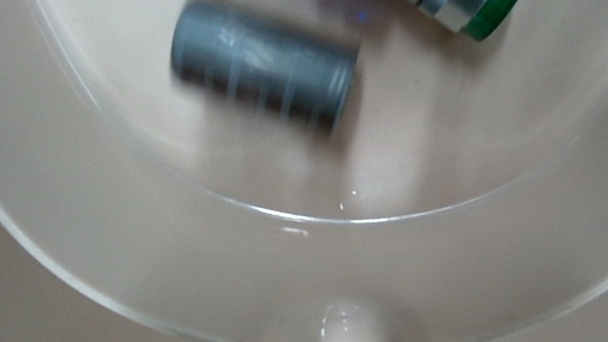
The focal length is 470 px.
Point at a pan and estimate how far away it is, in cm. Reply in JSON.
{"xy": [346, 251], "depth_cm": 16.6}
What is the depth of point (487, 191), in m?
0.167
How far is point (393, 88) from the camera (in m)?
0.161
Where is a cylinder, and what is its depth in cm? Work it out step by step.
Pixel: (264, 62)
Endpoints: (173, 31), (348, 92)
Span in pixels = √((348 - 173)² + (92 - 31)²) = 185 px
Real span ≈ 5.8 cm
Distance from the camera = focal length · real span / span in pixels = 470 · 5.8 / 185 = 14.7 cm
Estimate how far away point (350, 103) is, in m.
0.163
